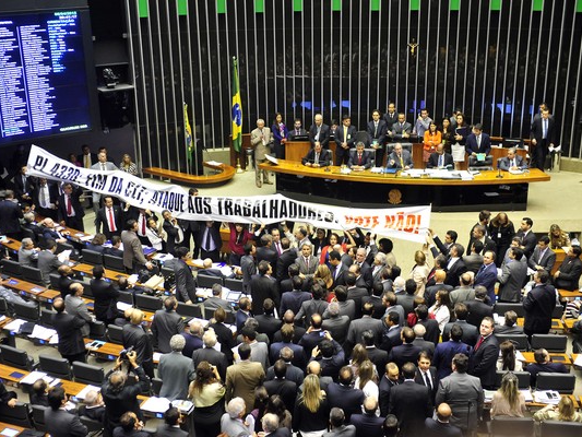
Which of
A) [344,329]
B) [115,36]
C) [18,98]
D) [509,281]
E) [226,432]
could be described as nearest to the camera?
[226,432]

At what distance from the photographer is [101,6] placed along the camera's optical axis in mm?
18738

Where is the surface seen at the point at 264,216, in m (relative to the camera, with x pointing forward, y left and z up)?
(13.11, 0.45, 0.03)

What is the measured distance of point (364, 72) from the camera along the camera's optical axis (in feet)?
68.2

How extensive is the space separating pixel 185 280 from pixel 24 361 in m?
2.59

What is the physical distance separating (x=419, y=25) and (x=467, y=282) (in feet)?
39.1

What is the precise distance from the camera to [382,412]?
8202 millimetres

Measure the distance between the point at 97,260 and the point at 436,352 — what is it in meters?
6.56

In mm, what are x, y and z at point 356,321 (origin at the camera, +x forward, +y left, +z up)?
(9117, -785, -1237)

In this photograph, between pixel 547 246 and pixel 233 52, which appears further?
pixel 233 52

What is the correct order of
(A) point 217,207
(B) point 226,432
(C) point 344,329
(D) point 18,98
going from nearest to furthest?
(B) point 226,432
(C) point 344,329
(A) point 217,207
(D) point 18,98

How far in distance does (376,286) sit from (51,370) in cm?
427

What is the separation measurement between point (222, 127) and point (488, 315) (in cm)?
1280

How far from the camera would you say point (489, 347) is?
28.4 ft

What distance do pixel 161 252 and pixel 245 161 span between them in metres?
6.81

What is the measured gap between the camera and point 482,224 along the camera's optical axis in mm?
12506

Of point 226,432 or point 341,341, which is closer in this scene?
point 226,432

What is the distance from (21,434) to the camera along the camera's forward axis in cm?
842

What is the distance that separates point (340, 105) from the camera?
21030 mm

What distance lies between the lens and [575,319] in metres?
11.1

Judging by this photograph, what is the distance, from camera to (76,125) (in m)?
17.1

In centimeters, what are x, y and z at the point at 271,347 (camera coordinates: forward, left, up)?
(875, 23, -149)

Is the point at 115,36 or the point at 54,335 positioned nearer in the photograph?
the point at 54,335
